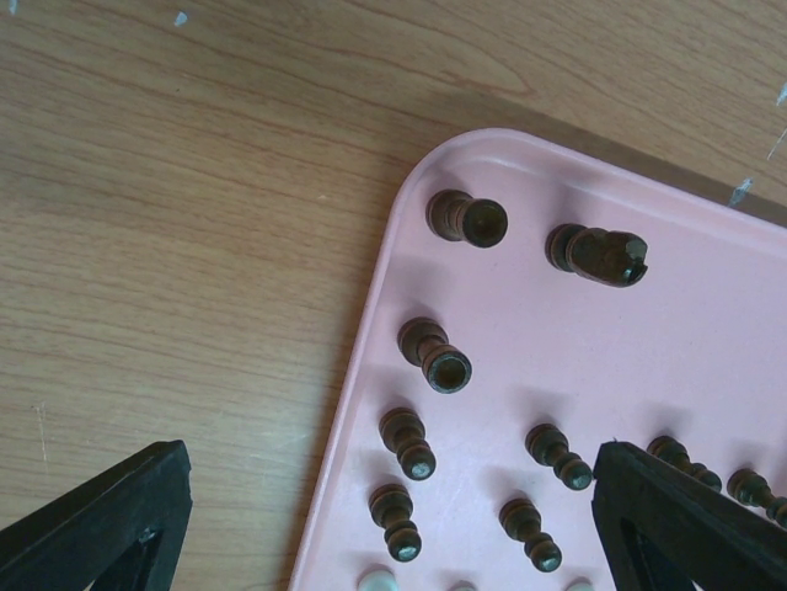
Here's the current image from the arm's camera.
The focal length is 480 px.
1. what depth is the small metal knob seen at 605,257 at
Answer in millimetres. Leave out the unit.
144
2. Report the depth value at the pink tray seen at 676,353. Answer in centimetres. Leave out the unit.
19.7
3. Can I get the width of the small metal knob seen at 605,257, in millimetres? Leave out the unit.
16
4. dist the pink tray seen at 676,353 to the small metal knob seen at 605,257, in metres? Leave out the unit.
0.083
